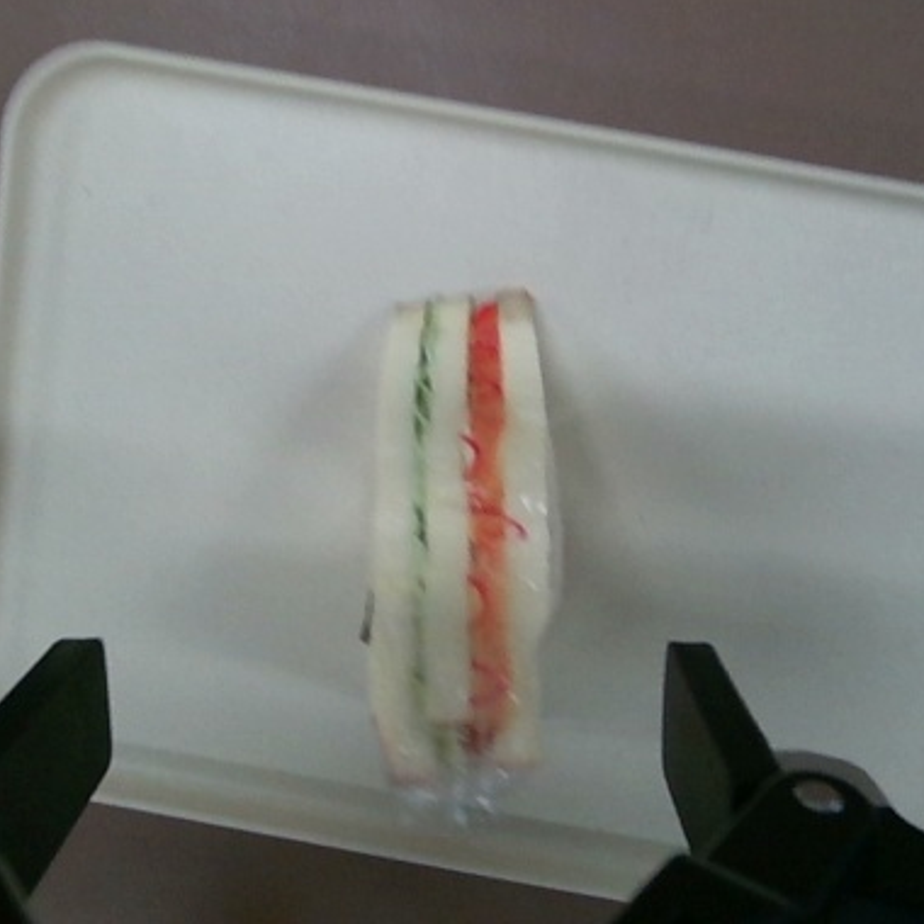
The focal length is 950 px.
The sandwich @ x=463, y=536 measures 5.4 cm across.
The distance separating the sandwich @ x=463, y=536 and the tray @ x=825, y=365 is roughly 14.0 cm.
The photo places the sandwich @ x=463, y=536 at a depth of 26.5 cm.
